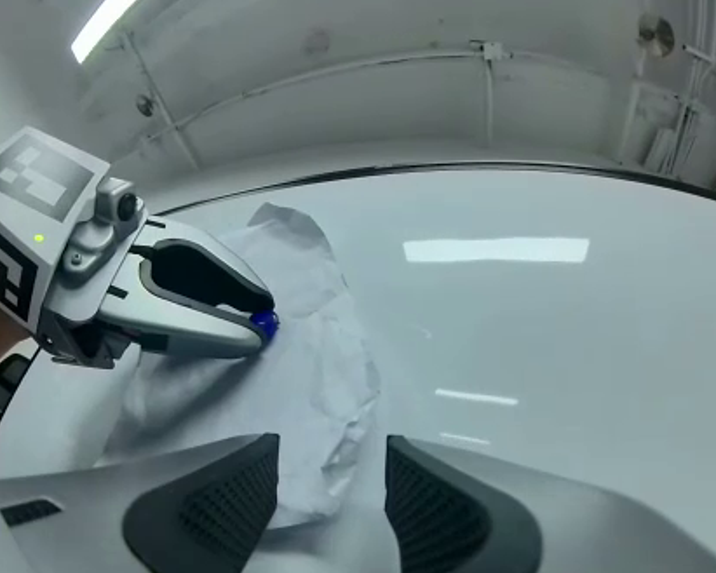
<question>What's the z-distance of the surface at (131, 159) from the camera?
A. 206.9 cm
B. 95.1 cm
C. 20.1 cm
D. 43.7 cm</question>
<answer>A</answer>
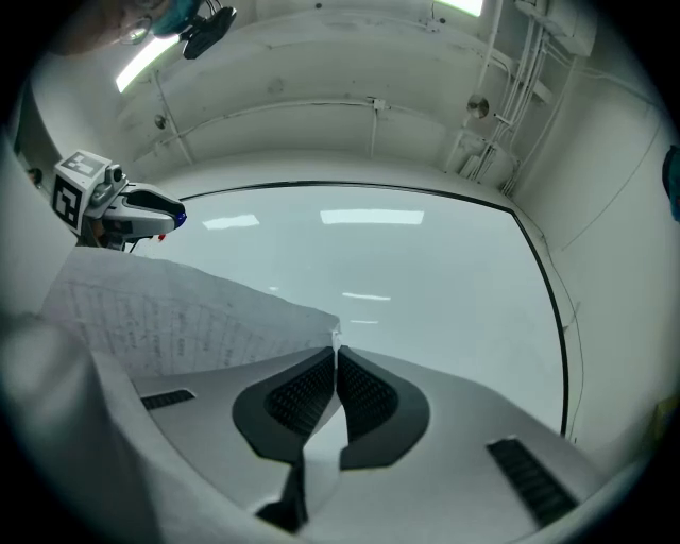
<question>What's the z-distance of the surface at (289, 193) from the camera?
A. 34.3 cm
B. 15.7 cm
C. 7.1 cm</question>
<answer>A</answer>
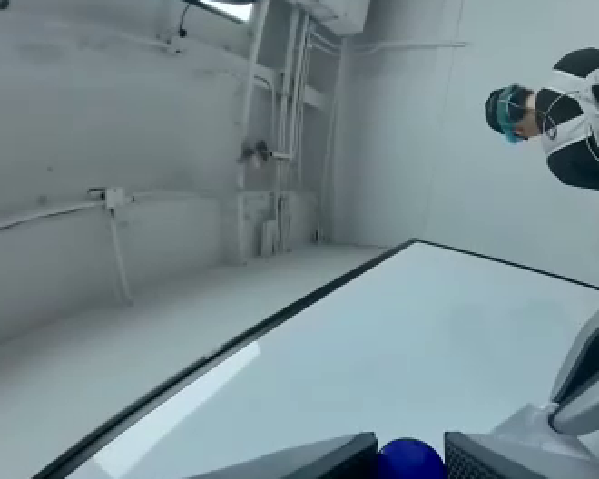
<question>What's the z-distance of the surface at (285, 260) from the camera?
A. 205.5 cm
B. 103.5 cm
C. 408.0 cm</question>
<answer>A</answer>
